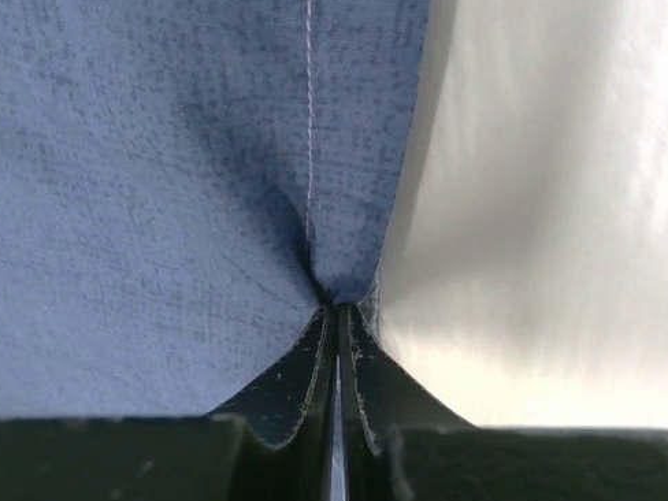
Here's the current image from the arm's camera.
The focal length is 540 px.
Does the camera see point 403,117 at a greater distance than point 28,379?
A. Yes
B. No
B
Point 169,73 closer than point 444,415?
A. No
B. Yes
A
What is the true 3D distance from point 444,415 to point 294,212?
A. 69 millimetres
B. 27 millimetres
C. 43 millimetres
A
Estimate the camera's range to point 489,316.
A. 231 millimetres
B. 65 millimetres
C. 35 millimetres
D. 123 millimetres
D
